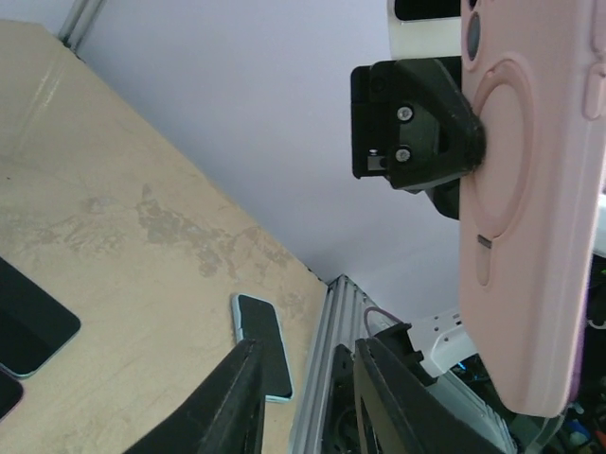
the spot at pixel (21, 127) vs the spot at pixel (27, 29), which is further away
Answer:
the spot at pixel (27, 29)
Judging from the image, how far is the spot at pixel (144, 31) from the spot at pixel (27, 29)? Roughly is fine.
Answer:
~18 cm
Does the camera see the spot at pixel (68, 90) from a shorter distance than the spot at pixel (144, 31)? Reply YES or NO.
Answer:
YES
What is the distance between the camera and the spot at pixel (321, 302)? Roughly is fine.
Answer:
~70 cm
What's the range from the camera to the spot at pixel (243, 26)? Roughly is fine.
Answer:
~66 cm
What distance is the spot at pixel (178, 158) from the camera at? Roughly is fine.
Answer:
~68 cm
